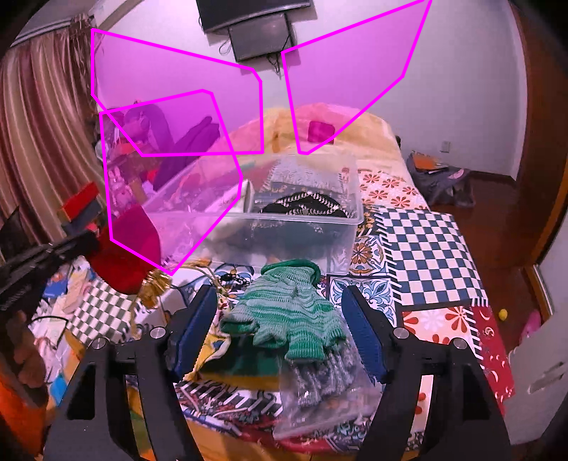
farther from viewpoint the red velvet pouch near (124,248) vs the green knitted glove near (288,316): red velvet pouch
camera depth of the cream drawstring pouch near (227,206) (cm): 26.8
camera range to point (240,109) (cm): 140.4
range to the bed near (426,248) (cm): 22.7
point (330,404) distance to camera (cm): 12.5
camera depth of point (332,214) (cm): 25.7
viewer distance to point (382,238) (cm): 25.3
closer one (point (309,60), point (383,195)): point (383,195)
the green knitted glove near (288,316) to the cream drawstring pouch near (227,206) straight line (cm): 17.4
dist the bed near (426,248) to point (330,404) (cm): 20.8
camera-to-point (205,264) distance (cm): 26.1
